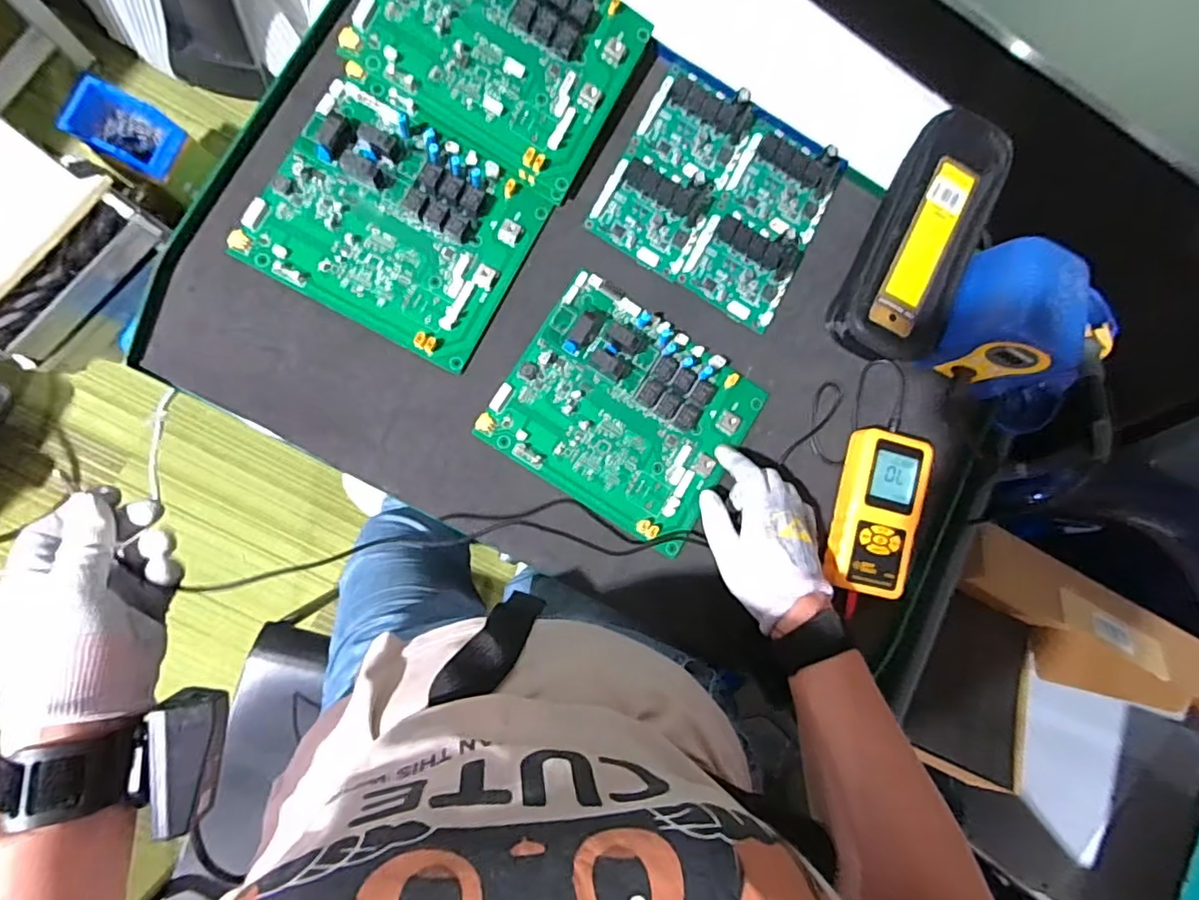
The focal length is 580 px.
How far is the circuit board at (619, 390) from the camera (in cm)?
49.6
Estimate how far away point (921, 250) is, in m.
0.505
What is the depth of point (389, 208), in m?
0.460
